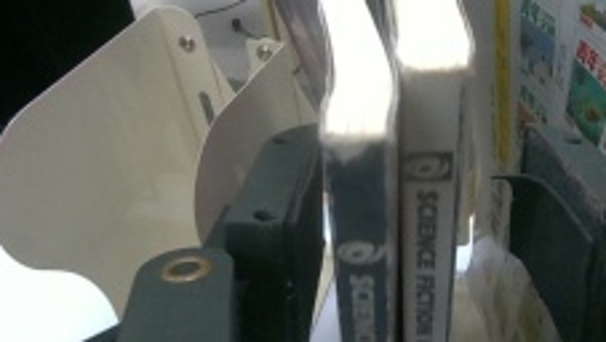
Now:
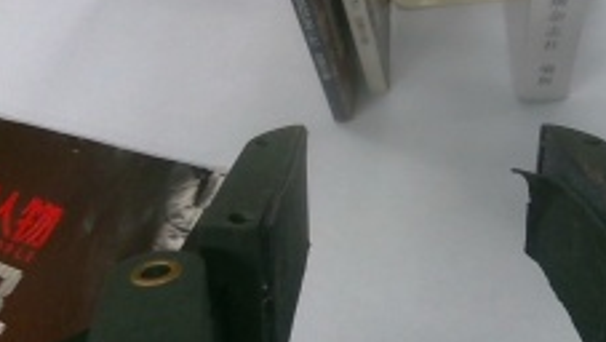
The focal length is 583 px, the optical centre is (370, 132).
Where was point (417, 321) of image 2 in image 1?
out of view
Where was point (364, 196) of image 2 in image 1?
out of view
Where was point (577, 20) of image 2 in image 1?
out of view
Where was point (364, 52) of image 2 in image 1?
out of view
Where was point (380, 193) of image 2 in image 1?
out of view
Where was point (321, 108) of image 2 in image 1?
out of view
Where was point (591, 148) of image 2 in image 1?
on the gripper
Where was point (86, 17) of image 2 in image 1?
out of view
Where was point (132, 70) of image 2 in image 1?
out of view
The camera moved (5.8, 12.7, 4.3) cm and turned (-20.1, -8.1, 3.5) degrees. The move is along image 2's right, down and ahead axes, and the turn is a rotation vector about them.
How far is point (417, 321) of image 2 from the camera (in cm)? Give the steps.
In image 1: out of view, so can't triangulate
Depth ≈ 17.7 cm
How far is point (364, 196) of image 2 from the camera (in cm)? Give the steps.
In image 1: out of view, so can't triangulate
Depth ≈ 20.4 cm
